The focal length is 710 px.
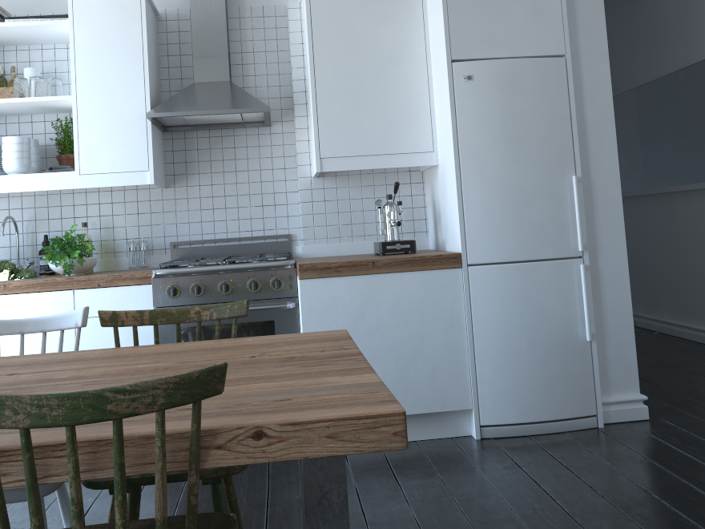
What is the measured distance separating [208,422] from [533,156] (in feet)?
8.42

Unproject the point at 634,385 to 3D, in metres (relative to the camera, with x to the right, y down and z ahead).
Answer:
(1.39, 0.59, 3.59)

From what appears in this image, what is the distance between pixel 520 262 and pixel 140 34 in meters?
2.30

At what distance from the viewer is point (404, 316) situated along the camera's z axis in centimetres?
339

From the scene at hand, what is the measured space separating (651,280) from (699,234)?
0.84 metres

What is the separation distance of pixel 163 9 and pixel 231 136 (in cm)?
86

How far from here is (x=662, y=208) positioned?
5.77 meters

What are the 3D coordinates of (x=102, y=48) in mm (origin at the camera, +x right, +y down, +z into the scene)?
(-1330, -1141, 3618)

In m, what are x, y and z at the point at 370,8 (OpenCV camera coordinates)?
(0.10, -1.35, 3.62)

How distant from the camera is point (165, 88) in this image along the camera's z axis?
4.03 meters

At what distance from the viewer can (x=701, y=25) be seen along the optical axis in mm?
4965

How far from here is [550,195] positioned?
134 inches

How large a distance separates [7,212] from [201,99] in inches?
52.5

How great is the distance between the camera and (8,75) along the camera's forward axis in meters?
3.93

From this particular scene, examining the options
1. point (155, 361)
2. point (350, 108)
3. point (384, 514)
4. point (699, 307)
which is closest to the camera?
point (155, 361)

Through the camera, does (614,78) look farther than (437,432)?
Yes

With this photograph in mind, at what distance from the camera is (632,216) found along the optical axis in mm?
6267

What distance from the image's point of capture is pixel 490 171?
3379mm

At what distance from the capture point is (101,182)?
12.0 feet

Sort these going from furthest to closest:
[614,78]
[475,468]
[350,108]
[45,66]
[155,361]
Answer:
[614,78] > [45,66] > [350,108] > [475,468] > [155,361]

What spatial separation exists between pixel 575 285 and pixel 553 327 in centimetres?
23

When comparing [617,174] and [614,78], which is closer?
[617,174]

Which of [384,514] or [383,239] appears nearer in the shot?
[384,514]
